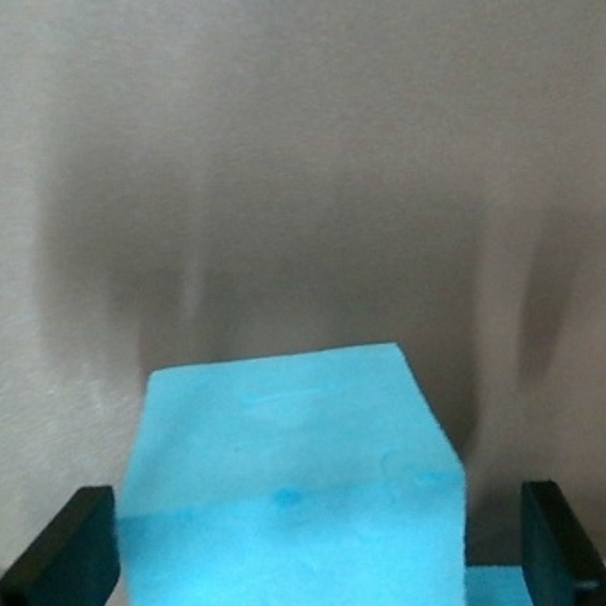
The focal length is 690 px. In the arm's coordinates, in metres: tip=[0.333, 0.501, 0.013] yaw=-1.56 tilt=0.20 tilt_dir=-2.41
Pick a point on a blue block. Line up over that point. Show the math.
Blue block: at (300, 524)
Where the gripper would land: (320, 490)
Error right in the image ≈ -0.007 m
Error up in the image ≈ 0.023 m, ignoring height (the point only appears below the landing spot because of the viewpoint)
Image right, in the arm's axes = (cos(yaw), sin(yaw)) = (cos(-1.56), sin(-1.56)) = (0.011, -1.000)
Image up, in the arm's axes = (-sin(yaw), cos(yaw)) = (1.000, 0.011)
Move = error right · image right + error up · image up = -0.007 · (0.011, -1.000) + 0.023 · (1.000, 0.011) = (0.023, 0.007) m
Target = tip + move = (0.333, 0.501) + (0.023, 0.007) = (0.356, 0.508) m
Distance to move = √(0.023² + 0.007²) = 0.024 m
Lined up before moving (within 0.02 m)? 0.024 ≥ 0.02, so no
